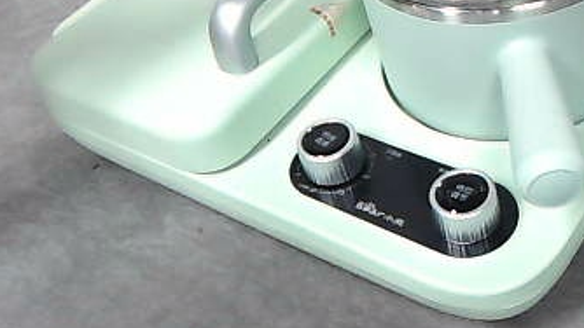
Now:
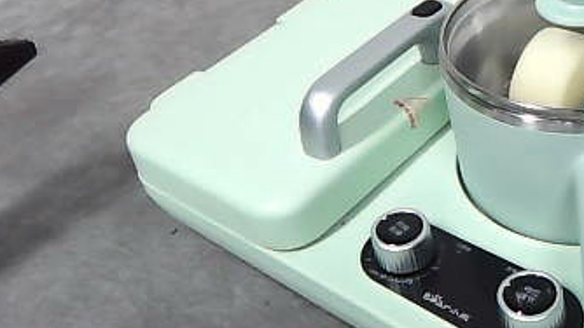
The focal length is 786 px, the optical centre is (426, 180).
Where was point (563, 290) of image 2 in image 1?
[496, 185]
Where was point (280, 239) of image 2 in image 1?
[203, 162]
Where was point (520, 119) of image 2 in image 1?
[440, 13]
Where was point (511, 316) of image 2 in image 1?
[445, 216]
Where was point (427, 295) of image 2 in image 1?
[360, 204]
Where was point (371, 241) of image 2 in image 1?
[298, 155]
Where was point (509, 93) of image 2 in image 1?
out of view
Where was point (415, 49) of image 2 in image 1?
out of view
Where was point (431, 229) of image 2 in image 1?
[358, 137]
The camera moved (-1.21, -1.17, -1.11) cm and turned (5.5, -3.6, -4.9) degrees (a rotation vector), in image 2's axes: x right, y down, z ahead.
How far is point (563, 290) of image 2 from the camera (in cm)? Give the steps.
Same point in image 1: (496, 185)
Lens distortion: small
Corrected for the turn = (496, 185) rotated by (-5.5, 3.6, 4.9) degrees = (543, 269)
Parallax in y = 269 − 290 = -21 px
Pixels from centre = 269 − 180 = 89 px
Depth = (focal length × move down − pixels from centre × move ahead) / parallax = (786 × (-1.17) − 89 × (-1.11)) / (-21) = (-919.62 − (-98.79)) / (-21) = -820.83 / (-21) = 39.1 cm
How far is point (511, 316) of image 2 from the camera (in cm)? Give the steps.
Same point in image 1: (445, 216)
Lens distortion: small
Corrected for the turn = (445, 216) rotated by (-5.5, 3.6, 4.9) degrees = (488, 296)
Parallax in x = 488 − 511 = -23 px
Pixels from centre = 488 − 426 = 62 px
Depth = (focal length × move right − pixels from centre × move ahead) / parallax = (786 × (-1.21) − 62 × (-1.11)) / (-23) = (-951.06 − (-68.82)) / (-23) = -882.24 / (-23) = 38.4 cm
